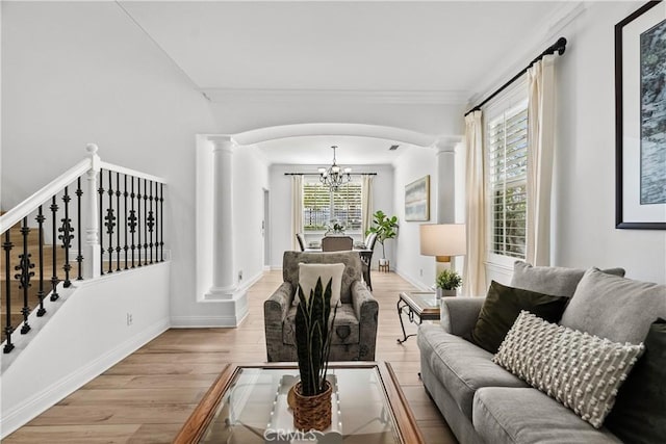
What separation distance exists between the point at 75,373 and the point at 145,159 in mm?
2339

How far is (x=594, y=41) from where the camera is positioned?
224cm

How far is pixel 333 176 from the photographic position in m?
7.29

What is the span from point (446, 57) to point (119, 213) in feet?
11.9

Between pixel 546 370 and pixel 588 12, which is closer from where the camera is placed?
pixel 546 370

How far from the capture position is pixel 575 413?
1337 mm

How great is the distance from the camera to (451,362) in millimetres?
1843

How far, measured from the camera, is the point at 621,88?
1996mm

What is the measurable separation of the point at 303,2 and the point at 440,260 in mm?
2463

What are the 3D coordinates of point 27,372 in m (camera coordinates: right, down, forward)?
(-1.87, 0.92, 2.20)

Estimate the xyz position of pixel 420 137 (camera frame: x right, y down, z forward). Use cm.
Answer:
(106, -102, 434)

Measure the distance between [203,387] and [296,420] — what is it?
1480 mm

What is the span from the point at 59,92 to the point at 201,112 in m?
1.68

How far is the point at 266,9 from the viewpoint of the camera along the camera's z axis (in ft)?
8.28

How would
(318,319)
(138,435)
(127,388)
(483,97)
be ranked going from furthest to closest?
(483,97) > (127,388) > (138,435) > (318,319)

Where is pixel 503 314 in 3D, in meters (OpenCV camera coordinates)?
(0.94, 0.51, 2.00)

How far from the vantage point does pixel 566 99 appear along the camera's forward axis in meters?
2.51

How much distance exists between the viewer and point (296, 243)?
8867 mm

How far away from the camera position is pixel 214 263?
4.20m

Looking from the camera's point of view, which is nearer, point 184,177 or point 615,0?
point 615,0

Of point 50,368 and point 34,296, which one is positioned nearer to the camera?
point 50,368

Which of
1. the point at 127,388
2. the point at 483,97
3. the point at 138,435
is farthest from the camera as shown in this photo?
the point at 483,97

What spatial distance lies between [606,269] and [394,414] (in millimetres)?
1453
